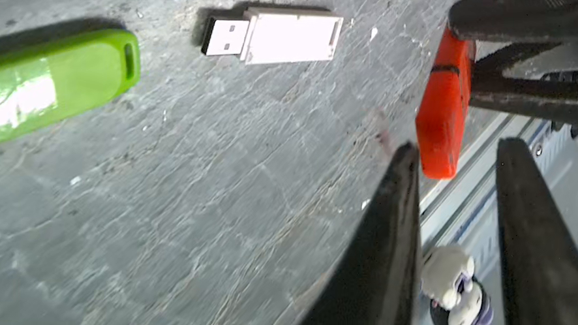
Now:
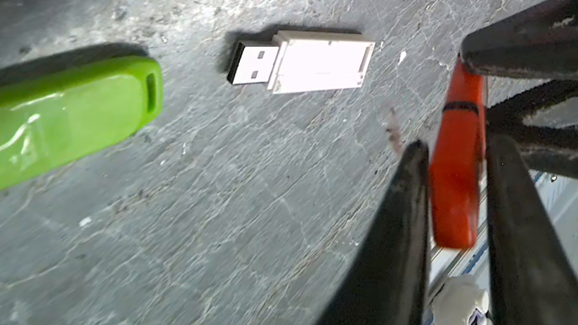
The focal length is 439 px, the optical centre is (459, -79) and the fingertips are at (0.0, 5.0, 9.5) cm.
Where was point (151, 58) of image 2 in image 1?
[128, 31]
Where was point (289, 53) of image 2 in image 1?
[259, 26]
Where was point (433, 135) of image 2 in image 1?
[417, 99]
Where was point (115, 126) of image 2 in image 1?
[97, 90]
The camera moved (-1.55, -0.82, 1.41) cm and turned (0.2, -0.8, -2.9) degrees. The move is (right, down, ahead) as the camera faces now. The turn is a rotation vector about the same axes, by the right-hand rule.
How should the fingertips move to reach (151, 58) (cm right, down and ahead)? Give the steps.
In image 1: (128, 31)
Lens distortion: small
Corrected for the turn = (128, 31) rotated by (-0.2, 0.8, 2.9) degrees = (132, 15)
Disparity in y = 15 - 58 = -43 px
Pixels from centre = 15 - (-79) = 94 px
Depth = (focal length × move down - pixels from centre × move ahead) / disparity = (439 × (-0.82) - 94 × 1.41) / (-43) = (-359.98 - 132.54) / (-43) = -492.52 / (-43) = 11.5 cm
Right of the camera ≈ -8.1 cm
Down from the camera ≈ 3.4 cm
Offset = (right, down, depth) - fingertips = (-8.1, 3.4, 11.5) - (0.0, 5.0, 9.5) = (-8.1, -1.6, 2.0) cm
If I closed now, would that point be between the fingertips? no
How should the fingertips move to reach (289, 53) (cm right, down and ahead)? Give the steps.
In image 1: (259, 26)
Lens distortion: small
Corrected for the turn = (259, 26) rotated by (-0.2, 0.8, 2.9) degrees = (261, 17)
Disparity in y = 17 - 53 = -36 px
Pixels from centre = 17 - (-79) = 96 px
Depth = (focal length × move down - pixels from centre × move ahead) / disparity = (439 × (-0.82) - 96 × 1.41) / (-36) = (-359.98 - 135.36) / (-36) = -495.34 / (-36) = 13.8 cm
Right of the camera ≈ -5.4 cm
Down from the camera ≈ 3.9 cm
Offset = (right, down, depth) - fingertips = (-5.4, 3.9, 13.8) - (0.0, 5.0, 9.5) = (-5.4, -1.1, 4.3) cm
If I closed now, would that point be between the fingertips? no
